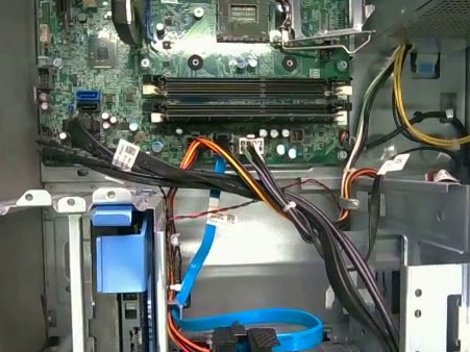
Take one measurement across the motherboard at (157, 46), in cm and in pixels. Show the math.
Real size ≈ 24.4 cm
Opposite edges: (39, 45), (348, 49)
Size in pixels = √((348 − 39)² + (49 − 45)²) = 309 px
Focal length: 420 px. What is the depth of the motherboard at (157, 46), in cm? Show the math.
Distance = focal length × real size / size in pixels = 420 × 24.4 / 309 = 33.2 cm
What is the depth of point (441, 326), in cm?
19.7
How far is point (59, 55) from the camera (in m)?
0.316
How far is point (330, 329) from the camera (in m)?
0.360
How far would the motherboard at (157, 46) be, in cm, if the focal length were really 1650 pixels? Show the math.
Distance = focal length × real size / size in pixels = 1650 × 24.4 / 309 = 130.3 cm
